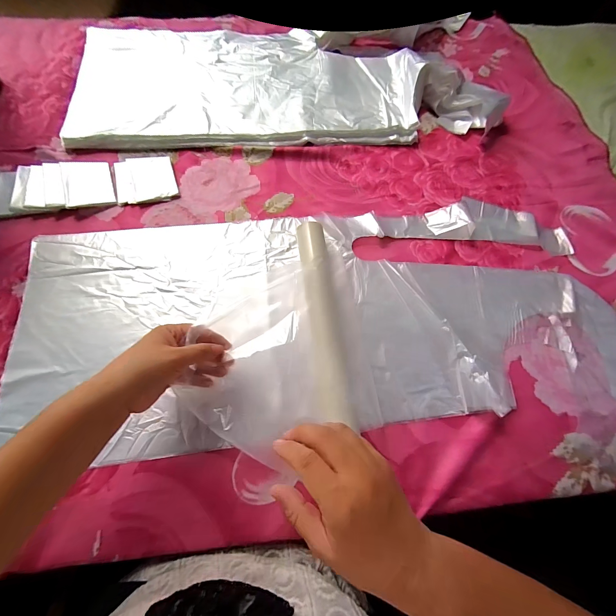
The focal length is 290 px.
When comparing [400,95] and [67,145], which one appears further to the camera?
[400,95]

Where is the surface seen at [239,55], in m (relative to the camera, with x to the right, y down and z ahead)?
(-0.129, -0.478, 0.543)

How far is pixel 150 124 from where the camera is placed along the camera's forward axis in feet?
1.513

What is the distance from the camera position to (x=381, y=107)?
513 mm

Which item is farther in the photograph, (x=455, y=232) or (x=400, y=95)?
(x=400, y=95)

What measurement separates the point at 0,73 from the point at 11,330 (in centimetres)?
47.5

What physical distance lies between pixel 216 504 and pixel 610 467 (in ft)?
1.477

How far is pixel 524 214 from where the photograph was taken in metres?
0.457

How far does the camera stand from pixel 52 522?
288mm

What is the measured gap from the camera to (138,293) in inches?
15.15

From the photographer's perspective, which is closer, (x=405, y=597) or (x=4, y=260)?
(x=405, y=597)

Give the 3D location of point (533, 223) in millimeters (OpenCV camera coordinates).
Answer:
(350, -131, 447)

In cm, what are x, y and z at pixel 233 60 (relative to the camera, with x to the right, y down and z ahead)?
(-14.0, -46.4, 53.8)

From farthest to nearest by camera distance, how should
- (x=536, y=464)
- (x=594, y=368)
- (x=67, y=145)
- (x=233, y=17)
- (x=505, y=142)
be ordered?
(x=233, y=17) > (x=505, y=142) > (x=67, y=145) > (x=594, y=368) > (x=536, y=464)

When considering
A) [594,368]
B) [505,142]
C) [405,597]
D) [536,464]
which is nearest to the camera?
[405,597]

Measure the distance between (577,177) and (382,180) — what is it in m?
0.329

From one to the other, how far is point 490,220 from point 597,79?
0.449m

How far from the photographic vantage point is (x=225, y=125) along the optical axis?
48.6 cm

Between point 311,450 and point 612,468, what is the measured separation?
1.245 feet

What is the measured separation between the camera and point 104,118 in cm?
45.6

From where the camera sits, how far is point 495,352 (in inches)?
14.75

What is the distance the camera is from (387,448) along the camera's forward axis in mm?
330

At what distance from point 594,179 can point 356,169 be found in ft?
1.303
